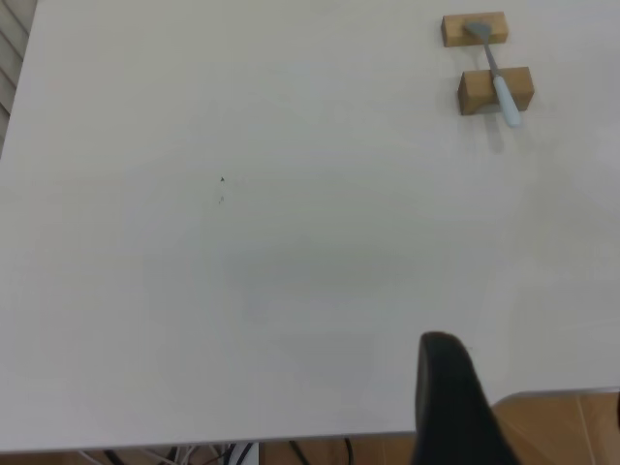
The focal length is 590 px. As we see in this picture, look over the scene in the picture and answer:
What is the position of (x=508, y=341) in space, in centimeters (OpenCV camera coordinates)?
(15.3, 8.1, 47.6)

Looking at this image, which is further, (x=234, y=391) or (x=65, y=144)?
(x=65, y=144)

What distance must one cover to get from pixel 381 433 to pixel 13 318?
320 mm

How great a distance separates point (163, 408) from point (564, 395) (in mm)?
310

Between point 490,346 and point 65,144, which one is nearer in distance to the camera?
point 490,346

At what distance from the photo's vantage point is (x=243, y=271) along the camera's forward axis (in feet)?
1.684

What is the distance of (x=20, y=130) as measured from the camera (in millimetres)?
590

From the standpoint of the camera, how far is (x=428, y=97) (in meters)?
0.582

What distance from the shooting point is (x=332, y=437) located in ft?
1.497

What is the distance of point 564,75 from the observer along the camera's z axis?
1.917 ft

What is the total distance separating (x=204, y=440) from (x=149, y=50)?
399 mm

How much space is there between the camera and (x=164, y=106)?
0.594 m

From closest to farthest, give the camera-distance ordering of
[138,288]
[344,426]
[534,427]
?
1. [344,426]
2. [138,288]
3. [534,427]

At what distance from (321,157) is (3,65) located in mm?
352

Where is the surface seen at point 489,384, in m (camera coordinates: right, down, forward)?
(0.134, 0.112, 0.463)

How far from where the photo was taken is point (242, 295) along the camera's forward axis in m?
0.504

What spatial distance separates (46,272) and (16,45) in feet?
0.928

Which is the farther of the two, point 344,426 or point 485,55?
point 485,55

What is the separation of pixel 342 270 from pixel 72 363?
0.234m

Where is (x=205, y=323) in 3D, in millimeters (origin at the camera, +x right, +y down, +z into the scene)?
(-92, 70, 496)

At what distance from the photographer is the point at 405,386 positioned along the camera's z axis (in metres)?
0.102

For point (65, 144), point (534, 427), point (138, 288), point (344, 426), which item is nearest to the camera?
point (344, 426)

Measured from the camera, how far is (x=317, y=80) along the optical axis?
598mm
